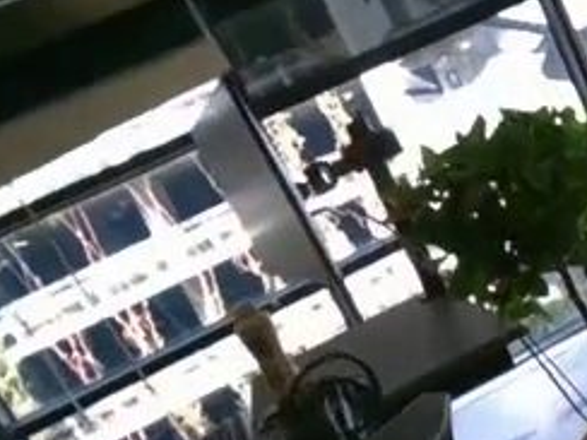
Which sits closer to the camera, the surface at column 140, row 325 or the surface at column 398, row 393, in this frame? Use a full sentence.
Between the surface at column 140, row 325 and the surface at column 398, row 393, the lens is nearest to the surface at column 398, row 393.

I want to know how far the surface at column 104, row 431 is from the camera. Use a full sentence.
The photo places the surface at column 104, row 431 at a depth of 415 cm.

Depth estimate for the surface at column 114, row 183, please. Use a full sentence.
Relative to the camera, the surface at column 114, row 183 sits at a depth of 410 cm.

